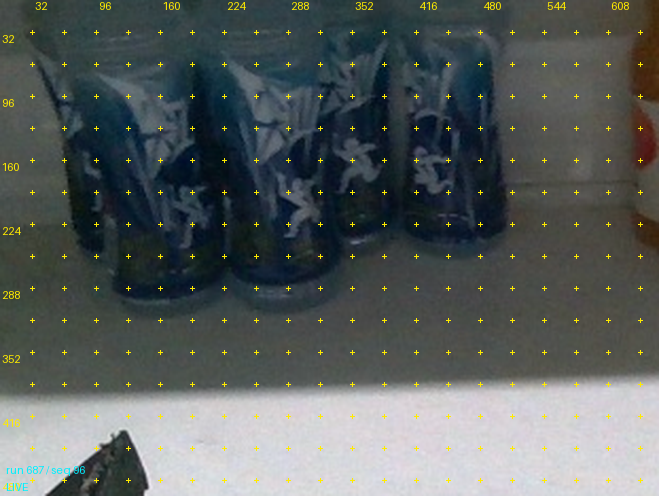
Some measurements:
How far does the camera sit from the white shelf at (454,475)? The white shelf at (454,475) sits about 37.0 centimetres away.
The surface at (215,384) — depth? It's about 44.6 centimetres away.
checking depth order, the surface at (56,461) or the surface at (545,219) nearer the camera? The closer one is the surface at (56,461).
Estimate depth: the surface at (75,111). It's about 51.5 centimetres away.
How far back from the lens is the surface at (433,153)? The surface at (433,153) sits about 51.9 centimetres away.
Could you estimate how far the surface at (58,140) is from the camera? That's 59.4 centimetres.
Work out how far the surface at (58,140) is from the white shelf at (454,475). The distance is about 36.8 centimetres.
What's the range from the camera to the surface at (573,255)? Looks like 53.5 centimetres.
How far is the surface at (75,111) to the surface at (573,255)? I get 31.4 centimetres.
